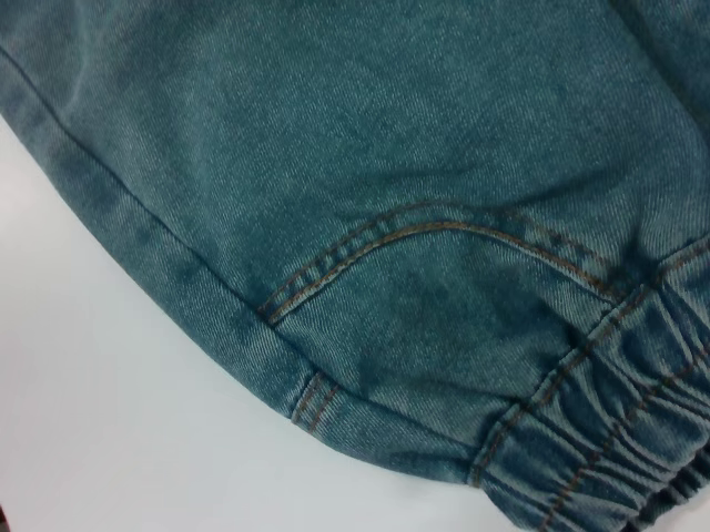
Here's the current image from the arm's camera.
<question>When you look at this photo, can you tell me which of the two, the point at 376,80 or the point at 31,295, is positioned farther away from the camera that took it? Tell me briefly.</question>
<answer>The point at 31,295, by depth.</answer>
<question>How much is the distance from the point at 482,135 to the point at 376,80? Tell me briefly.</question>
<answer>About 4.1 cm apart.</answer>
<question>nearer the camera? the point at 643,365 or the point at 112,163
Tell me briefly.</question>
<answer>Looks like the point at 643,365.</answer>
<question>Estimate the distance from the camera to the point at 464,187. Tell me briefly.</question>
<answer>22.2 cm, roughly.</answer>
